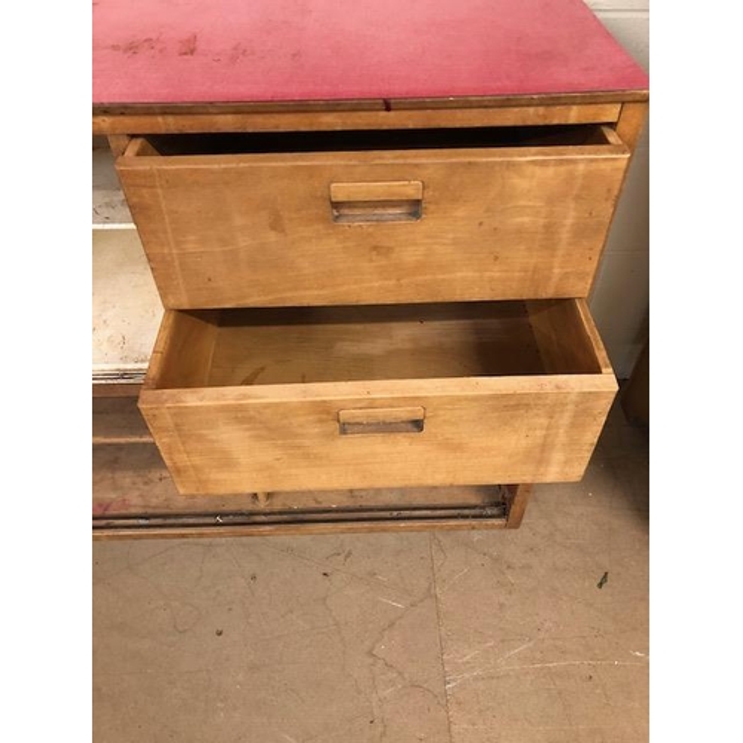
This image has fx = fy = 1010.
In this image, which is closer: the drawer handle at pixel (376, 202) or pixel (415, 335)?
The drawer handle at pixel (376, 202).
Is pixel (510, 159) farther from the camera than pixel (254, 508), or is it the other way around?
Pixel (254, 508).
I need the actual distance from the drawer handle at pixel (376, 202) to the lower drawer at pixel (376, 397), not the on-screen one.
0.189 m.
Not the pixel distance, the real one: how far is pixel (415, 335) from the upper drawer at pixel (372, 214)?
0.321 m.
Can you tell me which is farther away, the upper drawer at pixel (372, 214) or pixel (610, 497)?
Pixel (610, 497).
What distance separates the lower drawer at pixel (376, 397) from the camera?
0.988 m.
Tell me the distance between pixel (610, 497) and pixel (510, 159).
0.643 m.
